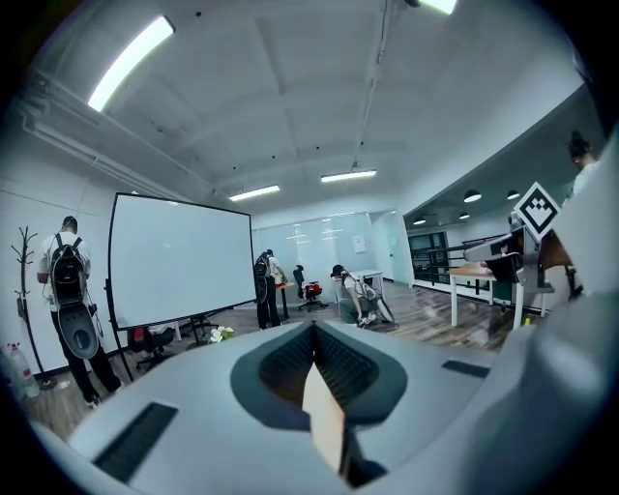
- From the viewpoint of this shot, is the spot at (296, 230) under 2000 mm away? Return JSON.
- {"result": false}
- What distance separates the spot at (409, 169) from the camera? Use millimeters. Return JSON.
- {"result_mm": 3023}
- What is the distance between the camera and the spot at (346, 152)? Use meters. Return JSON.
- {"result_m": 3.070}
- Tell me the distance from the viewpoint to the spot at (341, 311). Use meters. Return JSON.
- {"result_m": 2.286}
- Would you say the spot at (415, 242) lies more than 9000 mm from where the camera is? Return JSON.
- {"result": false}
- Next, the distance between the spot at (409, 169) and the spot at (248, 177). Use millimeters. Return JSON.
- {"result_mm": 4180}
